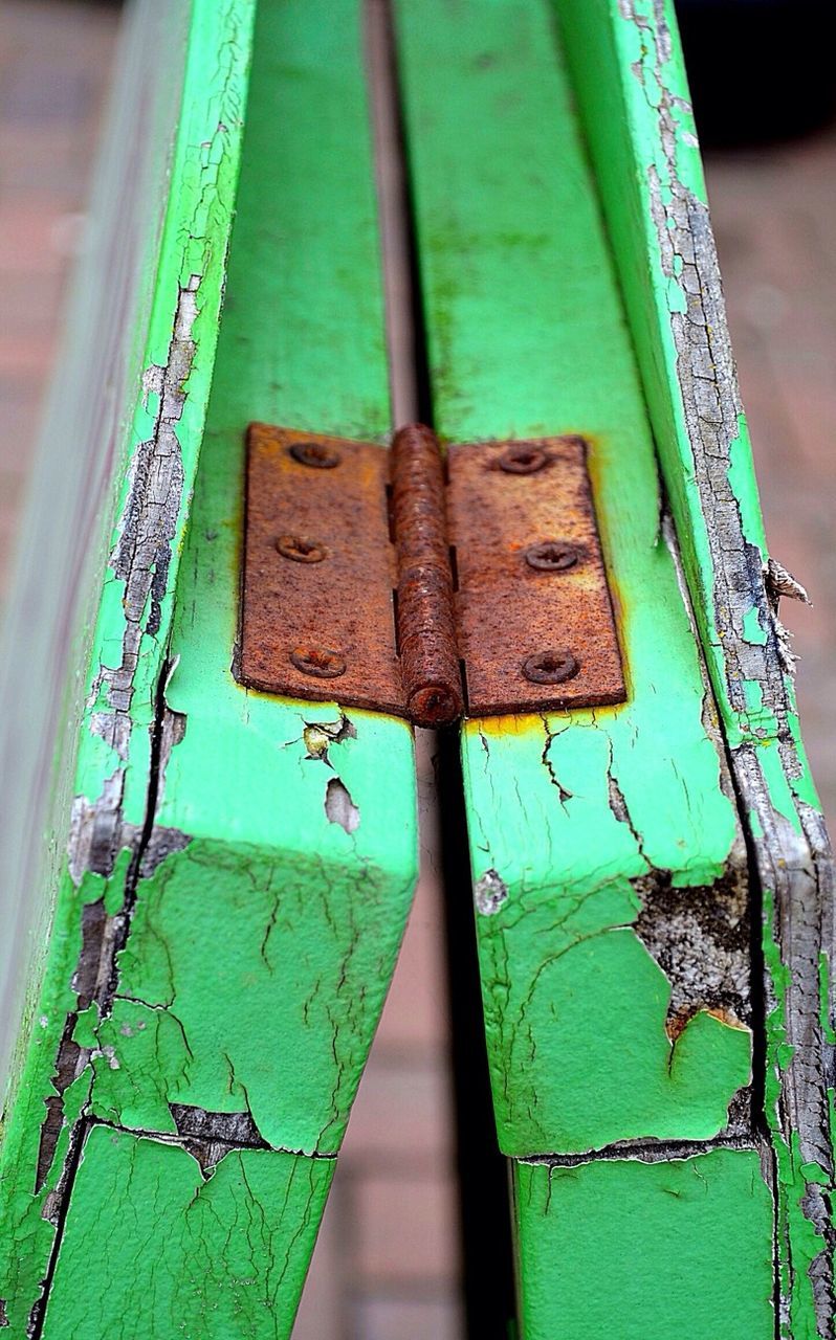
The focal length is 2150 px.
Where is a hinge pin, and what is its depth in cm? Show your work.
Position in the image: (425, 582)
Edges: (412, 424), (434, 723)
Size in pixels = √((434 − 412)² + (723 − 424)²) = 300 px
Physical size ≈ 5.8 cm
Distance from the camera = focal length × physical size / size in pixels = 2150 × 5.8 / 300 = 41.6 cm
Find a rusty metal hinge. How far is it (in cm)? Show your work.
Position in the image: (425, 577)
Edges: (246, 544), (611, 608)
Size in pixels = √((611 − 246)² + (608 − 544)²) = 371 px
Physical size ≈ 7.2 cm
Distance from the camera = focal length × physical size / size in pixels = 2150 × 7.2 / 371 = 41.7 cm
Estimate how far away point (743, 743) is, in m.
0.374
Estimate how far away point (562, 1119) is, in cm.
37.5
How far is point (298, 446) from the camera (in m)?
0.442
